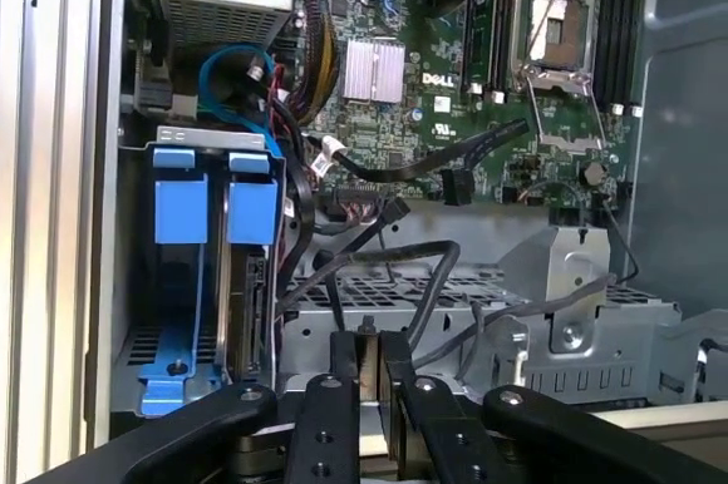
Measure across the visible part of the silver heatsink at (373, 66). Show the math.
True size ≈ 4.2 cm
Endpoints: (371, 100), (376, 42)
Size in the image = √((376 - 371)² + (100 - 42)²) = 58 px
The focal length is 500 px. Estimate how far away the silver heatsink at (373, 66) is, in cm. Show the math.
Distance from the camera = focal length · true size / size in the image = 500 · 4.2 / 58 = 36.2 cm
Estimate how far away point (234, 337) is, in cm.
22.0
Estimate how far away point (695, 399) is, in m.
0.322
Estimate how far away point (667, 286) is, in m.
0.403
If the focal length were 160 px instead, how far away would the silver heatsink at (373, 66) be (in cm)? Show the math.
Distance from the camera = focal length · true size / size in the image = 160 · 4.2 / 58 = 11.6 cm
